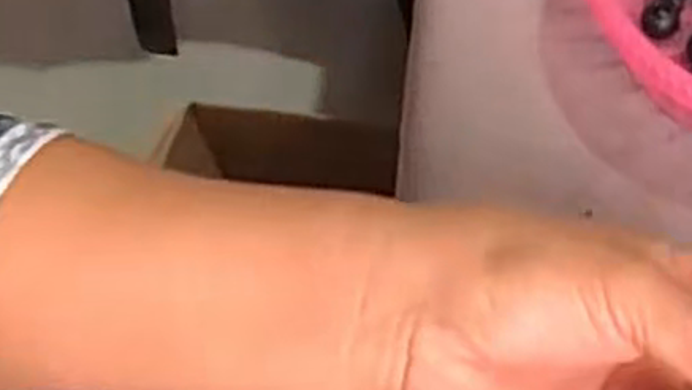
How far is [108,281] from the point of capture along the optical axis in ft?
1.021

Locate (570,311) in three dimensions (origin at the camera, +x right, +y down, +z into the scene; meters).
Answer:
(0.057, 0.030, 0.263)

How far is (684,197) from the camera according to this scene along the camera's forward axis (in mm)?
374

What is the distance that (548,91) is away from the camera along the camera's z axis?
0.408 meters

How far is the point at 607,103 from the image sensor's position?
0.399 m

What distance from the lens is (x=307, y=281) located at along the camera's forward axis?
286 mm

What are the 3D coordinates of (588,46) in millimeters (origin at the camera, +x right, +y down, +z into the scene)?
(98, -60, 418)

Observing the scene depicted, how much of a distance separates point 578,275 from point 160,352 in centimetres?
12.1

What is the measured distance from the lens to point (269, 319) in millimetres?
289

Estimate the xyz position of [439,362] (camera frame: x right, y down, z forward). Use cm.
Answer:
(2.5, 4.4, 27.6)

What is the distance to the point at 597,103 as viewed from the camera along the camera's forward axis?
400mm

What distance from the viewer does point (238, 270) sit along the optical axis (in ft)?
0.965

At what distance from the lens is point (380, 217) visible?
291 mm
